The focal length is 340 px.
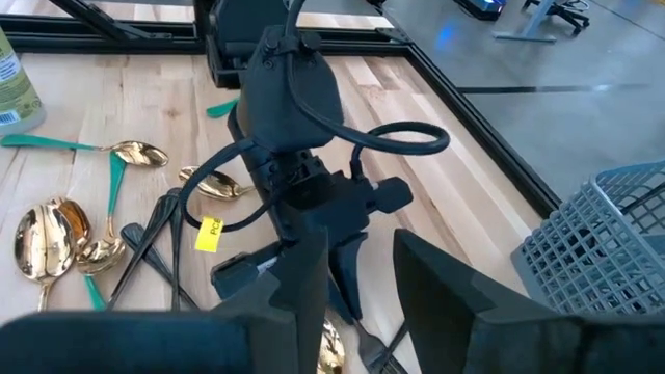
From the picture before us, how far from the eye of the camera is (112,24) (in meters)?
0.483

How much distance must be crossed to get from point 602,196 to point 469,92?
2.040 meters

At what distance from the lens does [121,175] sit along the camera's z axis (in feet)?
1.182

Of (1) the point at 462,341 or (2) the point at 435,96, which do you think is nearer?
(1) the point at 462,341

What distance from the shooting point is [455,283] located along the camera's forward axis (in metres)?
0.070

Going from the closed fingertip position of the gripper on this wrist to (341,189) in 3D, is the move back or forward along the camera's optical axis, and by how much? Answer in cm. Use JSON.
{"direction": "forward", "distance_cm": 14.2}

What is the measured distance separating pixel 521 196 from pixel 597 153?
1.965 meters

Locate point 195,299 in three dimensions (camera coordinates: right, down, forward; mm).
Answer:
(-116, 99, 290)

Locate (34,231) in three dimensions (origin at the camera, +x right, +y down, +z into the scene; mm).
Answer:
(-250, 40, 284)

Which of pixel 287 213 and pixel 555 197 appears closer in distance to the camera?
pixel 287 213

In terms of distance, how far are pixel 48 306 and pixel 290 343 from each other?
316mm

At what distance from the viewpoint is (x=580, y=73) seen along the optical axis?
105.37 inches

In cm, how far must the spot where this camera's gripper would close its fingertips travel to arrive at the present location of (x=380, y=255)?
25.5

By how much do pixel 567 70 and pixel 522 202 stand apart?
9.512ft

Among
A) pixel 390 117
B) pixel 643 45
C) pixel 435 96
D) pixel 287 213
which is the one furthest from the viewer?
pixel 643 45

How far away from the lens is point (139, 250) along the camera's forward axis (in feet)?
0.996

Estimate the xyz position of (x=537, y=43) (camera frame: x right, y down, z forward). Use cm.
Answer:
(181.5, -124.0, 294.4)

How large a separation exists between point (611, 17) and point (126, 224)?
17.120 feet

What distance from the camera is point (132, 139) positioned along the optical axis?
1.312 feet

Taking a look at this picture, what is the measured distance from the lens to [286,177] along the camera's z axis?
0.884 ft

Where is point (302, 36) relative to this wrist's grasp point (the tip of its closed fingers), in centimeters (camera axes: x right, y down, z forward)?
(-2.8, -11.2, 10.4)

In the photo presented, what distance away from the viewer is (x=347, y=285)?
292 millimetres

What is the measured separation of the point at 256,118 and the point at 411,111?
15.13 inches

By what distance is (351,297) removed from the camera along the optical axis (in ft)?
0.956

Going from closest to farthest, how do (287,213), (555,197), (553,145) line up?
(287,213), (555,197), (553,145)

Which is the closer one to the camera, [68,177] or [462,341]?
[462,341]

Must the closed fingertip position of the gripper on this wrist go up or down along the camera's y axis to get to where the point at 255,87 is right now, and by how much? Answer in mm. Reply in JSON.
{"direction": "up", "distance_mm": 80}
